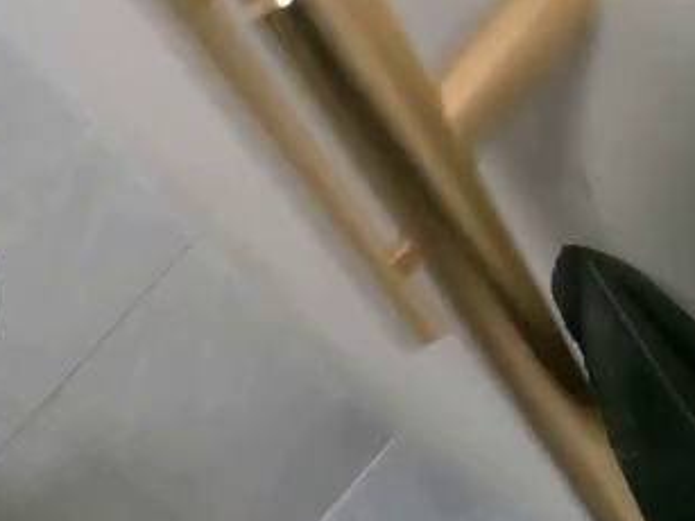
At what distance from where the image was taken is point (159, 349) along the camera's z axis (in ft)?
1.973

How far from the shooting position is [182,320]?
60.3cm

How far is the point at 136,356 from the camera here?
0.592 meters

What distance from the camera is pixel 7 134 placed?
1.561ft

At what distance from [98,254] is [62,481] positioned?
8.32 inches

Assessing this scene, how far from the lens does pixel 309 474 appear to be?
0.754 meters

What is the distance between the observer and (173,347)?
23.95 inches

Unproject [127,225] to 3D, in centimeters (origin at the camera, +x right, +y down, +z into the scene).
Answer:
(-16.7, -2.7, 54.6)

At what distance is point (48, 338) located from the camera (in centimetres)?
54.3

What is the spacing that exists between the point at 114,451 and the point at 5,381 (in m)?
0.124

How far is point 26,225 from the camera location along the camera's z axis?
0.503m

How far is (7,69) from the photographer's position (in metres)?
0.462

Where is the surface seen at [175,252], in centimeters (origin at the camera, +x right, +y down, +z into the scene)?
(-13.8, -0.6, 58.0)

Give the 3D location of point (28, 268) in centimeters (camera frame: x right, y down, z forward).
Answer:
(-23.5, 0.5, 51.5)

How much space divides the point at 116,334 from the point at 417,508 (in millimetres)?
413

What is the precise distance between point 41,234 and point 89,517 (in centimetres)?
27.8

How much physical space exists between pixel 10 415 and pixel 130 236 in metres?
0.175
